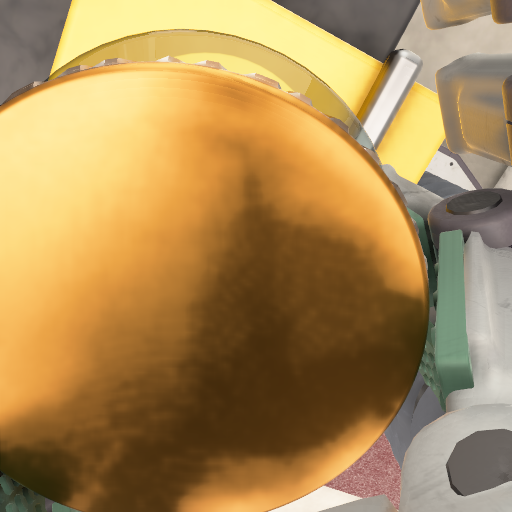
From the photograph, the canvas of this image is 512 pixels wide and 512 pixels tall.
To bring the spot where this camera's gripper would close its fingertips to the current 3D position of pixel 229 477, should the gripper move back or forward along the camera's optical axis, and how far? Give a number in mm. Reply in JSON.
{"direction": "back", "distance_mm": 61}

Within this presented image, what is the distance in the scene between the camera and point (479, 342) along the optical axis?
0.051m

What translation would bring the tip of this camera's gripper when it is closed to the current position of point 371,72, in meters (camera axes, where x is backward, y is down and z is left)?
(-0.214, -0.156, -0.090)

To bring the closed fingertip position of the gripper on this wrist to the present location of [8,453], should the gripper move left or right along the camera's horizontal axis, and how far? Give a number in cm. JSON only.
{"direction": "left", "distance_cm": 3.2}

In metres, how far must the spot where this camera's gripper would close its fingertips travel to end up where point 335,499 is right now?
2.002

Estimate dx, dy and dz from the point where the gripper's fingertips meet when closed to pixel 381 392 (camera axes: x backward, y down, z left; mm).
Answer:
(65, 2, -20)

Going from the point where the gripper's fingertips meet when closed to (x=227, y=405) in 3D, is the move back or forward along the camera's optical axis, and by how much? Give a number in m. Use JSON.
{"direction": "back", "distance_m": 0.066}

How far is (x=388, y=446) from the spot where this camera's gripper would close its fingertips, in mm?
1833

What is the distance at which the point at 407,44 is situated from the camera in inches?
48.09

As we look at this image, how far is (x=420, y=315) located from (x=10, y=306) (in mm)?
52

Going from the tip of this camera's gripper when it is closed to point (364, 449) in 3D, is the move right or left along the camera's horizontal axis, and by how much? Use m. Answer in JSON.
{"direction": "right", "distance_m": 0.019}

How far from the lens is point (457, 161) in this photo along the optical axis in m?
1.087

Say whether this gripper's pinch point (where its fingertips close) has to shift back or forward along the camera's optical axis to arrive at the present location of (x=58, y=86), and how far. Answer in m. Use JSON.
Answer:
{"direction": "back", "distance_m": 0.081}

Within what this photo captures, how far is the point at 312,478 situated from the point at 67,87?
0.062 meters

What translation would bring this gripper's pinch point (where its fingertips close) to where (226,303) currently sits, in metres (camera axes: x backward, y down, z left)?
(0.071, -0.011, 0.001)

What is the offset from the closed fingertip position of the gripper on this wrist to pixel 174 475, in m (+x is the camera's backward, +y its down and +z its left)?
(0.061, 0.016, 0.009)

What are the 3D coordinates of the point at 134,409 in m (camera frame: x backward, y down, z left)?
(-0.062, 0.021, 0.017)

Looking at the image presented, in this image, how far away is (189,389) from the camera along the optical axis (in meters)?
0.061

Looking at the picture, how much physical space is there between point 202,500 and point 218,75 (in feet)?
0.198

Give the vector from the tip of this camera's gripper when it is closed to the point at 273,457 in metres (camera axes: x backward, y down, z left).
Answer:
(0.062, 0.013, -0.005)
